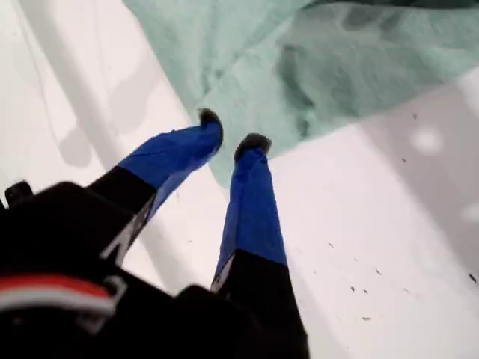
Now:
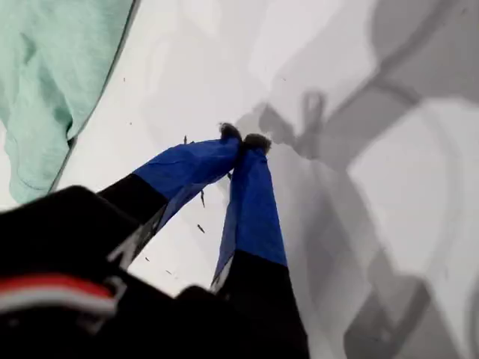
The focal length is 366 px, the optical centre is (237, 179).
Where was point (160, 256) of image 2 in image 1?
[397, 272]
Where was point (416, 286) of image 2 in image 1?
out of view
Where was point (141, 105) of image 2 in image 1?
[430, 140]
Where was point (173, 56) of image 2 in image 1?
out of view
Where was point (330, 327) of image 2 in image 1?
out of view
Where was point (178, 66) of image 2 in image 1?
out of view
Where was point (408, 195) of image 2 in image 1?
out of view
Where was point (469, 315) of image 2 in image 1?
out of view
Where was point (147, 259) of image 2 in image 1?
[376, 269]
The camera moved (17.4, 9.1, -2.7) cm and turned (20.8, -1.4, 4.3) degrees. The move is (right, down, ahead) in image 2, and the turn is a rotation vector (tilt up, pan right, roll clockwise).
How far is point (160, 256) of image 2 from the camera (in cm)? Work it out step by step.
Same point in image 1: (397, 272)
Lens distortion: small
With the camera's turn undone = (397, 272) rotated by (-20.8, 1.4, -4.3) degrees = (451, 422)
Shift in x = 451 − 160 = 291 px
Pixels from centre = 451 − 237 = 214 px
Depth = (focal length × move right − pixels from centre × move ahead) / shift = (366 × 17.4 − 214 × (-2.7)) / 291 = (6368.4 − (-577.8)) / 291 = 6946.2 / 291 = 23.9 cm
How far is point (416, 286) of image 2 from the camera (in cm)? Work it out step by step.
Same point in image 1: out of view, so can't triangulate
Depth ≈ 15.0 cm
